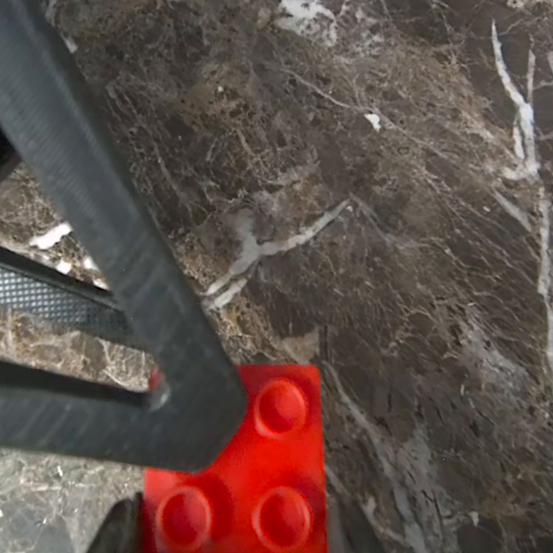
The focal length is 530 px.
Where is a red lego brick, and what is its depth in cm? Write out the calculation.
Location: (235, 520)
Endpoints: (142, 524), (325, 524)
Span in the image = 325 - 142 = 183 px
Physical span ≈ 3.0 cm
Depth = focal length * physical span / span in the image = 530 * 3.0 / 183 = 8.7 cm
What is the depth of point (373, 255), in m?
0.214
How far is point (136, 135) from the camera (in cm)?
22.5
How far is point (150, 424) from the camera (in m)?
0.081
